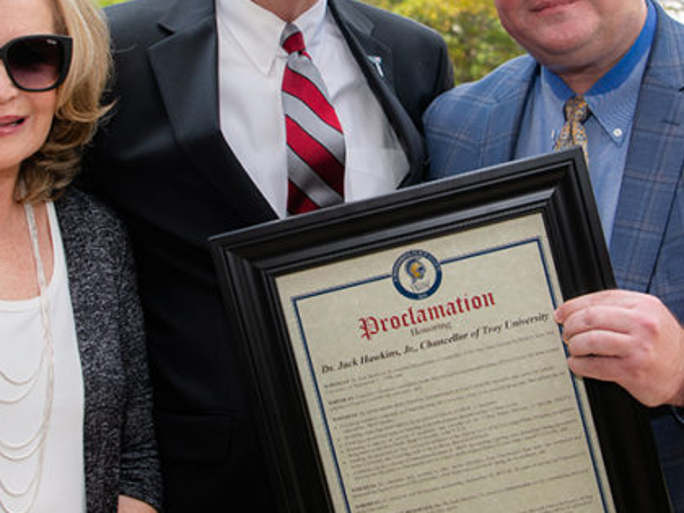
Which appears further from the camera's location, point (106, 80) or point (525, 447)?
point (106, 80)

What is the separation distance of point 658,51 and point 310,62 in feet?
2.70

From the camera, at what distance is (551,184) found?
184cm

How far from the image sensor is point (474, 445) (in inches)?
75.3

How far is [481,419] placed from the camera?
6.25 feet

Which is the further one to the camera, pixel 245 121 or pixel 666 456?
pixel 245 121

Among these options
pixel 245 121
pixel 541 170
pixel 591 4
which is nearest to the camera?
pixel 541 170

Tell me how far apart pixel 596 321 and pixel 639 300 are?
0.09m

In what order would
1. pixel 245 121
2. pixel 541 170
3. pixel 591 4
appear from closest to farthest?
pixel 541 170 → pixel 591 4 → pixel 245 121

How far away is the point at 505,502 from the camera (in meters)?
1.93

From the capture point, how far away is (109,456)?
83.2 inches

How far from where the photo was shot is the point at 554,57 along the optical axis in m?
2.24

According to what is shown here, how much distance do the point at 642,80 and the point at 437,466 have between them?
87 cm

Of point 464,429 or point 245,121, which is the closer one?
point 464,429

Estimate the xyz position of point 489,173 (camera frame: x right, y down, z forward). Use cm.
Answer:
(25, -14, 183)

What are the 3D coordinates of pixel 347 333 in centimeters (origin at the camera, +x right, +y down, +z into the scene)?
(1, 13, 191)

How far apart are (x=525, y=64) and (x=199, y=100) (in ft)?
2.41

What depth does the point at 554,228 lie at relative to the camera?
184 centimetres

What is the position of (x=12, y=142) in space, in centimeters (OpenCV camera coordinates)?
(-63, -22, 209)

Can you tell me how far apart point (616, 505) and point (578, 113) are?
0.80 meters

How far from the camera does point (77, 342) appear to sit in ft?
6.89

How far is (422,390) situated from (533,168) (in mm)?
423

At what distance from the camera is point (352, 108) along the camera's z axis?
2.70 metres
